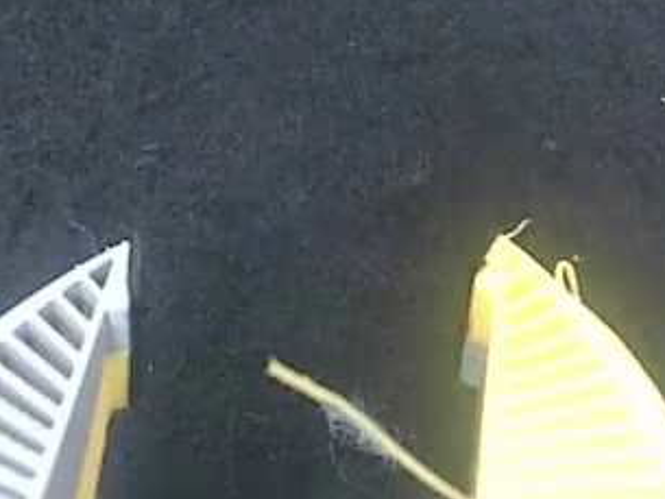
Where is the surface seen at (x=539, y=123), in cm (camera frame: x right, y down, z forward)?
(4.1, -2.5, 19.7)

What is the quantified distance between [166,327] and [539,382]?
2.73 inches

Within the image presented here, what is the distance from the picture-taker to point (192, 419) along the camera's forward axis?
6.47 inches

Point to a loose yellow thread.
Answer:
(363,432)

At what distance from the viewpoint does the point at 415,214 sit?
0.184 m

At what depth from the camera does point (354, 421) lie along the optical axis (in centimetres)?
17.3

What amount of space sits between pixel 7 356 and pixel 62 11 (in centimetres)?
7.8

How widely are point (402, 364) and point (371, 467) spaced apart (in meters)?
0.018

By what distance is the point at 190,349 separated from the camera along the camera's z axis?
0.166 meters

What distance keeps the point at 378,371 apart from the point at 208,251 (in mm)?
36

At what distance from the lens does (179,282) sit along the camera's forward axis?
16.7cm

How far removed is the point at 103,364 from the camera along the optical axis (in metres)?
0.119

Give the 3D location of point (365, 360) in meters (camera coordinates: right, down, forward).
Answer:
(0.006, 0.019, 0.176)

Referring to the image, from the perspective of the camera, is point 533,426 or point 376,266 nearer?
point 533,426

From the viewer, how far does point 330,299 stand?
0.578ft

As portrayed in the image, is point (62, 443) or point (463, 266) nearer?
point (62, 443)

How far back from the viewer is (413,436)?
17.5 centimetres
